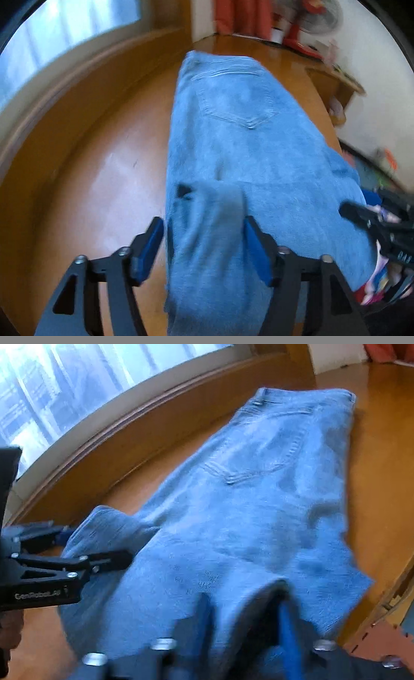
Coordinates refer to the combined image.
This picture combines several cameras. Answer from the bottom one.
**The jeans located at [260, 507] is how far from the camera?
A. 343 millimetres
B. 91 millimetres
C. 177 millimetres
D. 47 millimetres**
C. 177 millimetres

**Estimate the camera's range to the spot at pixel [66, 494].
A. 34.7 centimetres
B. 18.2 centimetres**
A. 34.7 centimetres

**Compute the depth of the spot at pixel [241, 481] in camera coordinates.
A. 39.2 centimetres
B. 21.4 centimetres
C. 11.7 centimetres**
B. 21.4 centimetres

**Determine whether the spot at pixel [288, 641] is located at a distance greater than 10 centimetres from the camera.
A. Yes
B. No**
B. No

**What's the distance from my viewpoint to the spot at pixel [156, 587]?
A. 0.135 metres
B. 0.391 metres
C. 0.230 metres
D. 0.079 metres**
A. 0.135 metres

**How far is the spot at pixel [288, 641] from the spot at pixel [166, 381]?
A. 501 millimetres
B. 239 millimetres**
A. 501 millimetres

